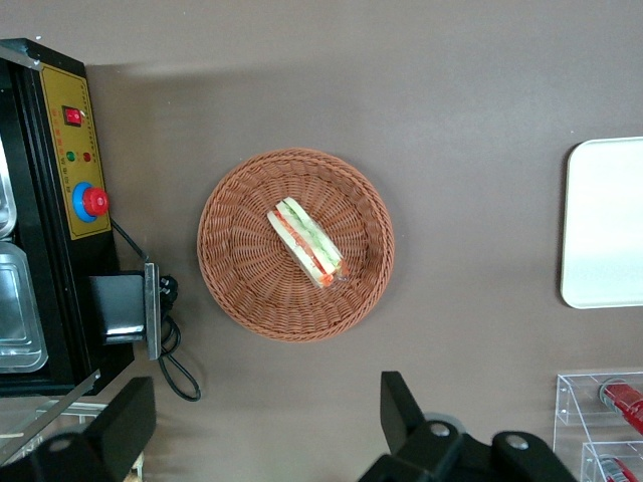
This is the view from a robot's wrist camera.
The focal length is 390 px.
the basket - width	0.29 metres.
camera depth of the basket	0.61 metres.
